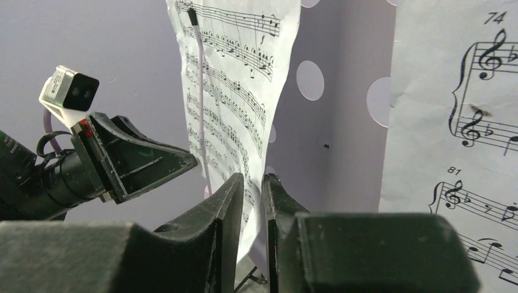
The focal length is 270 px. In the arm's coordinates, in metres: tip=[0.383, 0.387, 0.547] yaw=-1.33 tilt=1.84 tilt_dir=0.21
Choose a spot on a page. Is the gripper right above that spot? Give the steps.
Page: at (248, 28)
Where the gripper would land: (253, 178)
Error right in the image ≈ 0.007 m
Error up in the image ≈ 0.028 m
Image right, in the arm's axes = (cos(yaw), sin(yaw)) = (cos(-1.33), sin(-1.33)) = (0.238, -0.971)
Image up, in the arm's axes = (-sin(yaw), cos(yaw)) = (0.971, 0.238)
Move = error right × image right + error up × image up = 0.007 × (0.238, -0.971) + 0.028 × (0.971, 0.238) = (0.029, 0.000) m
Goal = tip + move = (0.383, 0.387) + (0.029, 0.000) = (0.412, 0.387) m
Length of the move = √(0.029² + 0.000²) = 0.029 m
Lined up (within 0.02 m)? 0.029 ≥ 0.02, so no
